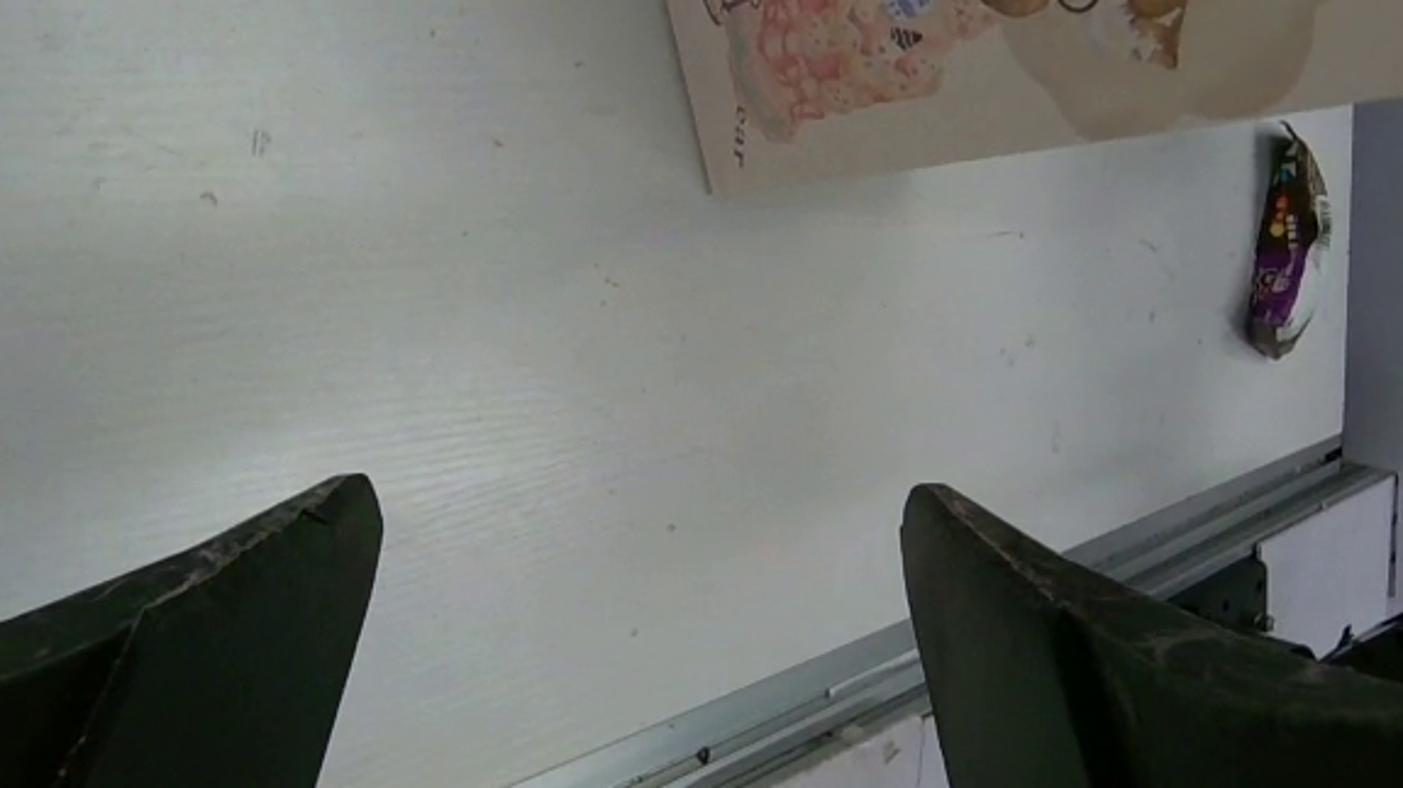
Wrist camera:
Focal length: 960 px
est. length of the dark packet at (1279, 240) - 11 centimeters
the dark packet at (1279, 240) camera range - 52 centimeters
